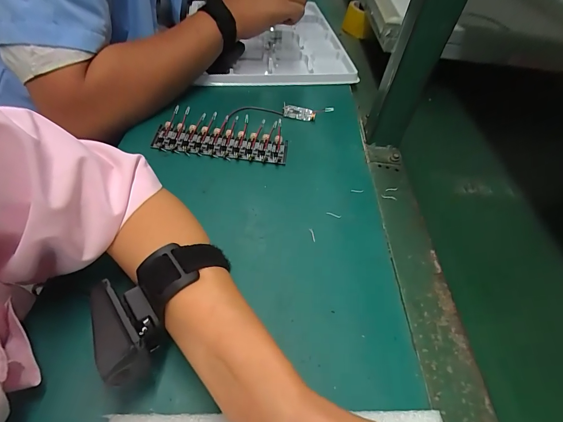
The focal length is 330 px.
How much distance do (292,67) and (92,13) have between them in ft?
1.07

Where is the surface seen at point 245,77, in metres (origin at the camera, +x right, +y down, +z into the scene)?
(-0.057, -0.209, 0.510)

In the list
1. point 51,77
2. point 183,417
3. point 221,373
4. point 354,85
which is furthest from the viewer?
point 354,85

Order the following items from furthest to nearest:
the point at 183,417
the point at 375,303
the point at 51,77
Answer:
the point at 51,77, the point at 375,303, the point at 183,417

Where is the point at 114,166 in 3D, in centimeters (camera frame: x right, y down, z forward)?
(-12.9, -3.4, 24.7)

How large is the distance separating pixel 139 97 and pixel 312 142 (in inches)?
8.86

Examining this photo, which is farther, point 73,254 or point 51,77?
point 51,77

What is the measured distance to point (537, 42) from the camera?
1.818 ft

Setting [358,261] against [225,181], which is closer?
[358,261]

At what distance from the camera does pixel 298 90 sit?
20.83 inches

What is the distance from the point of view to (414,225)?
35.5 centimetres

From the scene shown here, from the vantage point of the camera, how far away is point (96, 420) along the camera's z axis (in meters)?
0.21

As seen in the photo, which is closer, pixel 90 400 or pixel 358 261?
pixel 90 400

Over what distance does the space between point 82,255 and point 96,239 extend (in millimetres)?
14

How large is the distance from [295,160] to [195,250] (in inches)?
8.47

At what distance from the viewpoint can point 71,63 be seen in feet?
1.13

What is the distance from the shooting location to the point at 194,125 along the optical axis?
409mm

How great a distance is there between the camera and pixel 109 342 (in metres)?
0.20

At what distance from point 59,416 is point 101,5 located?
40.9cm

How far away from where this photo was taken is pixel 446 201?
1.769 ft

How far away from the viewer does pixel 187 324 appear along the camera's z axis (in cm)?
18.9

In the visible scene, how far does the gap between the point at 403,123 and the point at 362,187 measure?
111mm

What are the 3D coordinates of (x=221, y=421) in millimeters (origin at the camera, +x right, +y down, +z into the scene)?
(-39, 136, 210)
